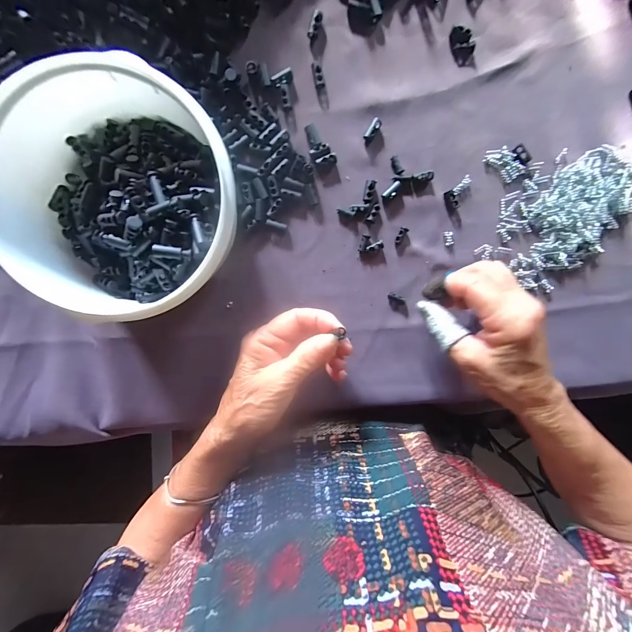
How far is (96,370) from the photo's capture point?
0.920ft

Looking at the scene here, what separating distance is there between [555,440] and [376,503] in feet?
0.462

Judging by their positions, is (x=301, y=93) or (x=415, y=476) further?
(x=301, y=93)

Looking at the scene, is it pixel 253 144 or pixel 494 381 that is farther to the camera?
pixel 253 144

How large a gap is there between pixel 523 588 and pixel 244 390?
0.699 ft

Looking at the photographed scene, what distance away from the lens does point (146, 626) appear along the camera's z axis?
0.640 ft

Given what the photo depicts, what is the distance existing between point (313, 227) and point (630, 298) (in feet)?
1.038

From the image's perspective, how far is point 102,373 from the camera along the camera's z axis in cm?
28.1

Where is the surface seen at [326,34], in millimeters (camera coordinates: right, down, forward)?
(9, -238, 257)

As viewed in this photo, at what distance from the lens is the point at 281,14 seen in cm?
25.4

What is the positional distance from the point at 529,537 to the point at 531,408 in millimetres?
100

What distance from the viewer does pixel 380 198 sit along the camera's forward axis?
0.276 m

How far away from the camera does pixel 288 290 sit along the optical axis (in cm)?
28.7

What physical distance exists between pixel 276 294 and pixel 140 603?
9.68 inches

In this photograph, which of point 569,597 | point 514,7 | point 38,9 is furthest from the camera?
point 514,7

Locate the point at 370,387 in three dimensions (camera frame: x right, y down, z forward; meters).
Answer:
(0.053, 0.070, 0.298)

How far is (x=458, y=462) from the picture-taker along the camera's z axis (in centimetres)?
28.8

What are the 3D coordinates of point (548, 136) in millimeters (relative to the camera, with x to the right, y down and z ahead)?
(209, -161, 274)

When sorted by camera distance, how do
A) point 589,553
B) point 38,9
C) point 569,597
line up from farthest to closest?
1. point 589,553
2. point 38,9
3. point 569,597

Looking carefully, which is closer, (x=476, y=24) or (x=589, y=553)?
(x=589, y=553)

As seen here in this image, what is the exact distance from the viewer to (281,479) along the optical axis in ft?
0.809

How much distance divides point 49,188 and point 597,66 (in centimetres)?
47.5

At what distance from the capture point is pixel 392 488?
23.4 centimetres
